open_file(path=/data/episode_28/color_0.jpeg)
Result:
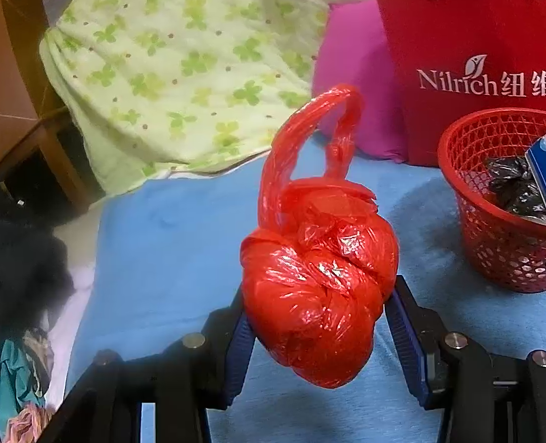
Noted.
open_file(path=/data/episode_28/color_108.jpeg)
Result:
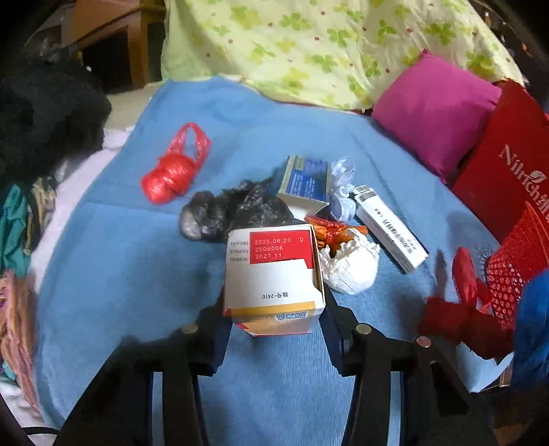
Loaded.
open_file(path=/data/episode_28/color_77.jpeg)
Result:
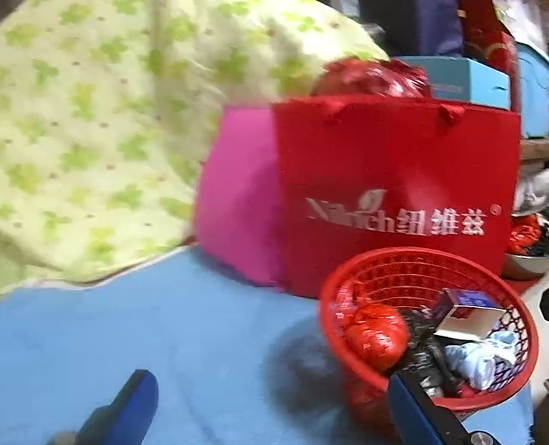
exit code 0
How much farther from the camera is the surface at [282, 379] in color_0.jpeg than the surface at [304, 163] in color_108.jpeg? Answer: 4.2 centimetres
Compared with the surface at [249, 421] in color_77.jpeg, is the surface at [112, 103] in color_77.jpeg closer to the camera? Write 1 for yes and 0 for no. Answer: 0
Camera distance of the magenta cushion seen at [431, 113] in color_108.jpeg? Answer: 33.1 centimetres
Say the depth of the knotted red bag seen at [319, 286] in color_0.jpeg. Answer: 8.8 centimetres
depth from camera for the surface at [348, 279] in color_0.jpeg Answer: 8.9 centimetres
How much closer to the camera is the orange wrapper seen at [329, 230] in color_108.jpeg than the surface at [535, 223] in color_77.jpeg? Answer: 80.5 centimetres
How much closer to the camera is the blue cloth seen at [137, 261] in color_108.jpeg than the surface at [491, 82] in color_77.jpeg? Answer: 38.1 centimetres
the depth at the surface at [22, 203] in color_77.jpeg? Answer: 79.4 centimetres
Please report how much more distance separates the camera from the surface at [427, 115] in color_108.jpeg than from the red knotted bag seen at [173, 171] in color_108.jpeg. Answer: 11.4 centimetres
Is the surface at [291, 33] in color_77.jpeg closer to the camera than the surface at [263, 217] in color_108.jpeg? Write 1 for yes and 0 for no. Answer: 0
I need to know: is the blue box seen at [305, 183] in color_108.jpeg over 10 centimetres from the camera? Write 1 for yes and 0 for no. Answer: 1
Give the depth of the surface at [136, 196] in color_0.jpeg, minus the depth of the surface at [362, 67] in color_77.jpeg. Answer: 23.6 centimetres
